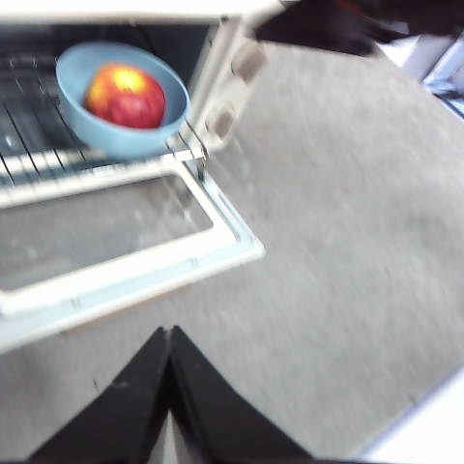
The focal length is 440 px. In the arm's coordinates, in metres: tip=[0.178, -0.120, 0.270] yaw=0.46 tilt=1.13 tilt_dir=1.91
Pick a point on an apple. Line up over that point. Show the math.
Apple: pixel (125, 96)
Going straight down, the gripper lands: below the picture
Offset right in the picture ≈ -0.016 m
Offset up in the picture ≈ 0.278 m
Picture right, in the arm's axes = (cos(yaw), sin(yaw)) = (cos(0.46), sin(0.46)) = (0.896, 0.444)
Picture up, in the arm's axes = (-sin(yaw), cos(yaw)) = (-0.444, 0.896)
Move = offset right × picture right + offset up × picture up = -0.016 × (0.896, 0.444) + 0.278 × (-0.444, 0.896) = (-0.138, 0.242) m
Target = tip + move = (0.178, -0.120) + (-0.138, 0.242) = (0.040, 0.122) m
Distance to move = √((-0.138)² + 0.242²) = 0.279 m
Lined up already (within 0.02 m)? 0.279 ≥ 0.02, so no
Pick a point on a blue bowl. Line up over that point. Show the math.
Blue bowl: pixel (122, 142)
Going straight down, the gripper lands: below the picture
Offset right in the picture ≈ -0.012 m
Offset up in the picture ≈ 0.253 m
Picture right, in the arm's axes = (cos(yaw), sin(yaw)) = (cos(0.46), sin(0.46)) = (0.896, 0.444)
Picture up, in the arm's axes = (-sin(yaw), cos(yaw)) = (-0.444, 0.896)
Move = offset right × picture right + offset up × picture up = -0.012 × (0.896, 0.444) + 0.253 × (-0.444, 0.896) = (-0.123, 0.221) m
Target = tip + move = (0.178, -0.120) + (-0.123, 0.221) = (0.055, 0.101) m
Distance to move = √((-0.123)² + 0.221²) = 0.253 m
Lined up already (within 0.02 m)? 0.253 ≥ 0.02, so no
